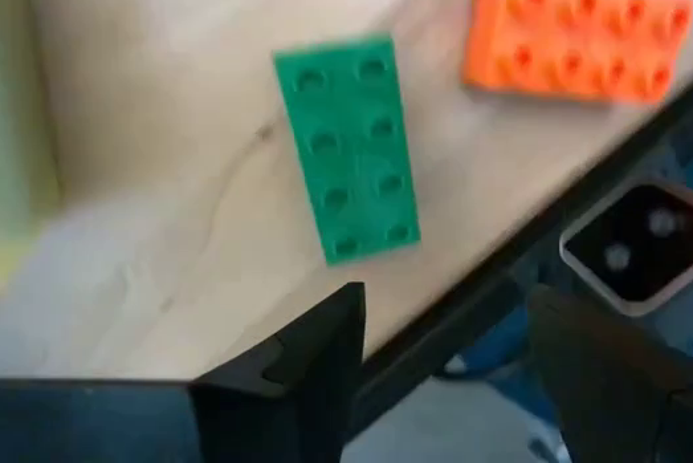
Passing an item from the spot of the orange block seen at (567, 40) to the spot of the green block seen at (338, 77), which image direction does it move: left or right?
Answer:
Left.
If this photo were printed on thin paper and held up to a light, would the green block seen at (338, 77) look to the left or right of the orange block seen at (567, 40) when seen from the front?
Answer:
Left.
